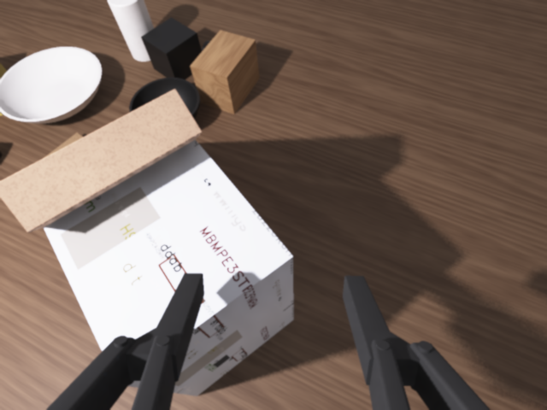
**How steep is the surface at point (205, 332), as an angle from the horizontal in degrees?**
90°

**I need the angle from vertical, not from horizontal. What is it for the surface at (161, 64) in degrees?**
0°

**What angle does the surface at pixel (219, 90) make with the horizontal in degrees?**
90°

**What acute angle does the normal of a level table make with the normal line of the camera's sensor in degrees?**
29°

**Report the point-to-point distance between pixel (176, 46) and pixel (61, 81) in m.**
0.18 m

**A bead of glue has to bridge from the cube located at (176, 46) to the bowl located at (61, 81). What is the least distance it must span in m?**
0.06 m

